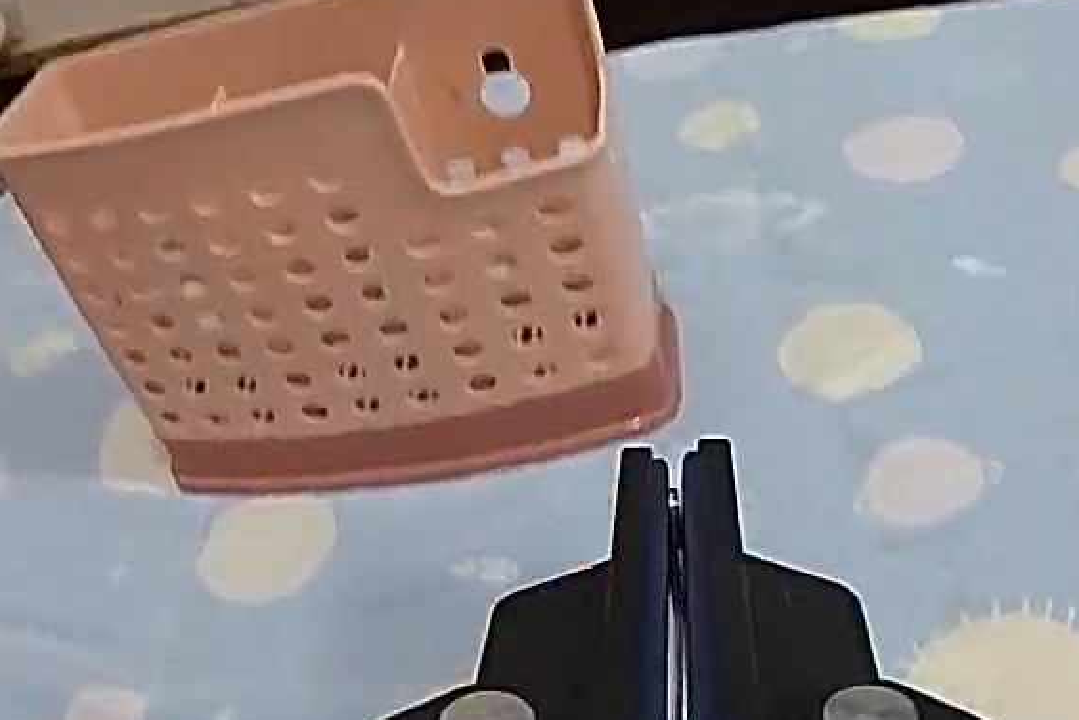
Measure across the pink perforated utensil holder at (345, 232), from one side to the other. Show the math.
True size ≈ 16.1 cm
Edge pixels: (271, 4), (390, 483)
Size in the image = √((390 - 271)² + (483 - 4)²) = 494 px
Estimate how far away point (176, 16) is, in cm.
66.6
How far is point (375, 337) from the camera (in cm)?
35.0
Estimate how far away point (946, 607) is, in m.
0.30
